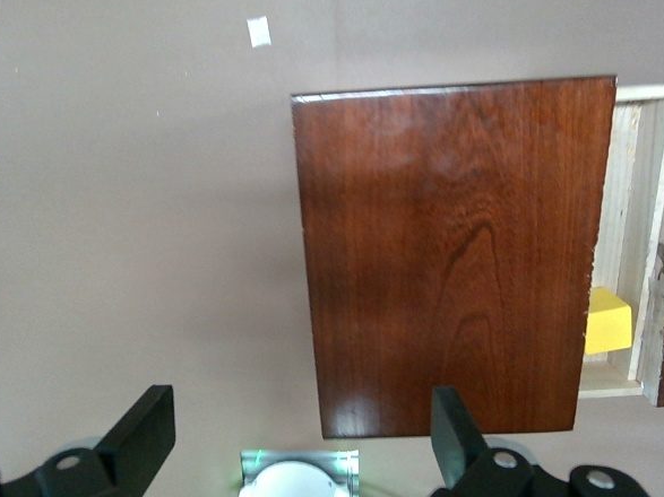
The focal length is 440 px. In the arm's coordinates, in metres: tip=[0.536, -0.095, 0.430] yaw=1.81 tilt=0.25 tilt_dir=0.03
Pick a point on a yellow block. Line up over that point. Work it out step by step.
Yellow block: pixel (611, 315)
Where the gripper would land: (332, 216)
Gap right in the picture: about 0.280 m
Gap up in the picture: about -0.122 m
Picture right, in the arm's axes = (cos(yaw), sin(yaw)) = (cos(1.81), sin(1.81)) = (-0.237, 0.972)
Picture up, in the arm's axes = (-sin(yaw), cos(yaw)) = (-0.972, -0.237)
Move = gap right * picture right + gap up * picture up = 0.280 * (-0.237, 0.972) + (-0.122) * (-0.972, -0.237) = (0.052, 0.301) m
New position = tip + move = (0.536, -0.095) + (0.052, 0.301) = (0.588, 0.206) m
Length of the move = sqrt(0.052^2 + 0.301^2) = 0.305 m
Already lined up (within 0.02 m)? 0.305 >= 0.02, so no
